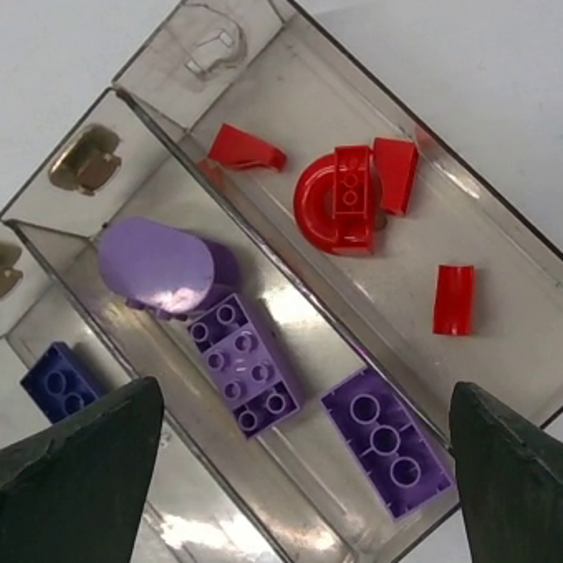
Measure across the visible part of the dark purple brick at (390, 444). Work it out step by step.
Real size ~ 6.2 cm
Edges: (349, 378), (425, 500)
Size in the image = sqrt((425 - 349)**2 + (500 - 378)**2) = 144 px
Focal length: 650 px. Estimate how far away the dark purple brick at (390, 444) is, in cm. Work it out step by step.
Distance from the camera = focal length * real size / size in the image = 650 * 6.2 / 144 = 28.0 cm
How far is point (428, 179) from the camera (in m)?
0.307
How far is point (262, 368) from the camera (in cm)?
30.3
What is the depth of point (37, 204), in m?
0.303
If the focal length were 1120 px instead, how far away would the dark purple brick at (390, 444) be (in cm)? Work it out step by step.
Distance from the camera = focal length * real size / size in the image = 1120 * 6.2 / 144 = 48.2 cm
